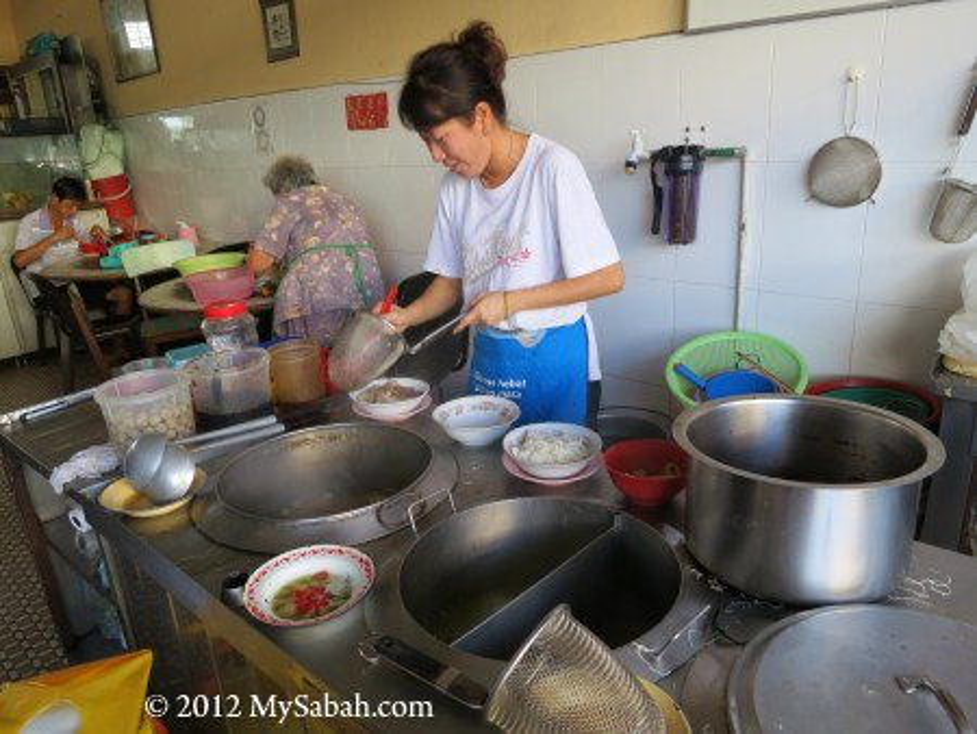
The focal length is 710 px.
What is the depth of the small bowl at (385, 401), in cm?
167.2
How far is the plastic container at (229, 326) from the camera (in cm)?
181.2
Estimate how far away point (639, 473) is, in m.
1.217
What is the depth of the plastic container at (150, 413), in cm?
150.2
